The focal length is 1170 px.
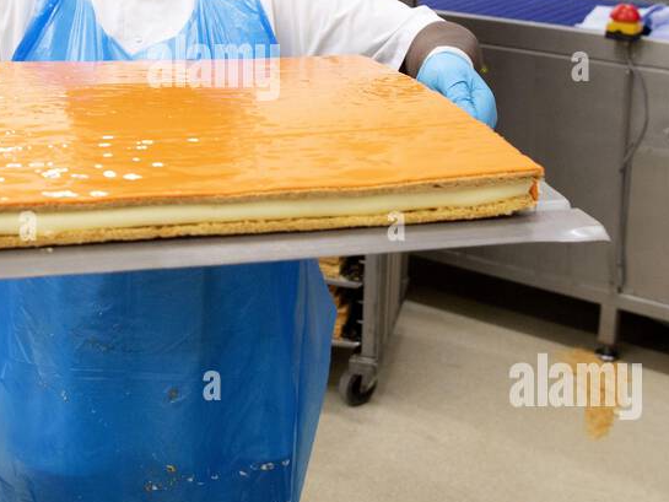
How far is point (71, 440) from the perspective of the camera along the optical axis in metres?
1.56

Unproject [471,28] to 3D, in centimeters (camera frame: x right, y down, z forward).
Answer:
(42, -68, 357)

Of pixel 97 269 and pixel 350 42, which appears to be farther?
pixel 350 42

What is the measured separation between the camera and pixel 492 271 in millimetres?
3749

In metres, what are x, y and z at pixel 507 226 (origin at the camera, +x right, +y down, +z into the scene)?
(0.16, -0.02, 1.13)

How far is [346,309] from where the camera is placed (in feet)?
11.0

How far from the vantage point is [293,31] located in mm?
1712

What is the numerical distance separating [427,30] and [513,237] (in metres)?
0.58

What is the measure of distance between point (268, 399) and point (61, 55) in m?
0.56

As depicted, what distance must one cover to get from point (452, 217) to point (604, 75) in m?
2.39

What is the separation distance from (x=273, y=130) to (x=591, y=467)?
205 centimetres

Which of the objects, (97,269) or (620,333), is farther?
(620,333)

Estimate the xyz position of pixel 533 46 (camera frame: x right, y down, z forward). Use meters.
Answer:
(0.58, -0.60, 3.47)

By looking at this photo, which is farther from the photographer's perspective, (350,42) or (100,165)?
(350,42)

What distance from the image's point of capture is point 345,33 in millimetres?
1681

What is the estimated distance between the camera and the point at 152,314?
1518mm

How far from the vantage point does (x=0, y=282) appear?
1.61 meters

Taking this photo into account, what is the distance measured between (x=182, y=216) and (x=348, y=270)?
224 centimetres

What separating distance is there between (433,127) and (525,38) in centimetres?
231

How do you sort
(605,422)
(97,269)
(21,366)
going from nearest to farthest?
(97,269), (21,366), (605,422)

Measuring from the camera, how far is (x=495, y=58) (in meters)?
3.58

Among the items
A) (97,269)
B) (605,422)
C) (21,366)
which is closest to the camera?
(97,269)

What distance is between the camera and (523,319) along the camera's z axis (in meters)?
3.93
